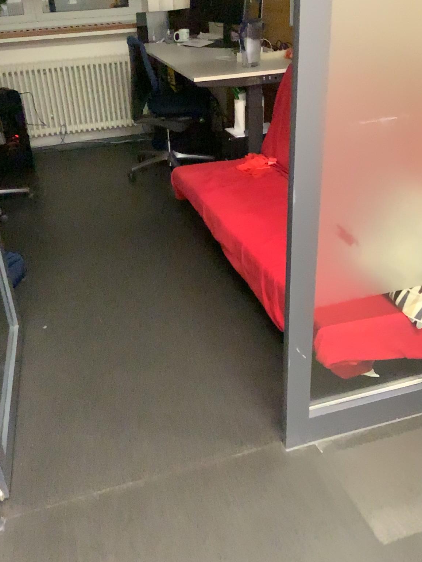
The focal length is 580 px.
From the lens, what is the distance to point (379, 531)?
1.64 meters

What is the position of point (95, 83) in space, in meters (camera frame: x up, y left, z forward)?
(1.69, 0.99, 4.92)

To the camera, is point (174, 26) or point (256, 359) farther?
point (174, 26)

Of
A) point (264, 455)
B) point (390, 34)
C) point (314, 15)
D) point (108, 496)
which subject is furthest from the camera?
point (264, 455)

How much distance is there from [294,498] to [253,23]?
9.21 ft

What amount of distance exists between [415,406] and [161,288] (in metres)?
1.33

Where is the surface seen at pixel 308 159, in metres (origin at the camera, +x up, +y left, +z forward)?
(0.29, -0.24, 1.41)

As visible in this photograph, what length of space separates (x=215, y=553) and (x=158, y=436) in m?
0.49

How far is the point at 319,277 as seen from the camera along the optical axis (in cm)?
168

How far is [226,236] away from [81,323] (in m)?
0.76

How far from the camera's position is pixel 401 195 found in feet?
5.31

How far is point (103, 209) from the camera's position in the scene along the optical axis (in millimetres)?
3796

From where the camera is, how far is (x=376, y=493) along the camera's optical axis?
5.75ft

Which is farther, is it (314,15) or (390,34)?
(390,34)

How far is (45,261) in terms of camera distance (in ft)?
10.4

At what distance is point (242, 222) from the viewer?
258 centimetres

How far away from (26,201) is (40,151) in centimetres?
104

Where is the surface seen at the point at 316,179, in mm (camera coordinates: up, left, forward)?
(255, -264, 1454)

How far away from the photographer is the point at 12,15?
15.1 ft

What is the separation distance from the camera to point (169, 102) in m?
4.30

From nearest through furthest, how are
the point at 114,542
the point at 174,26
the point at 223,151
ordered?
the point at 114,542, the point at 223,151, the point at 174,26

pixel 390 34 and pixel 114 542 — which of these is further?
pixel 114 542

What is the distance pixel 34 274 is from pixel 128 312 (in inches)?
27.1
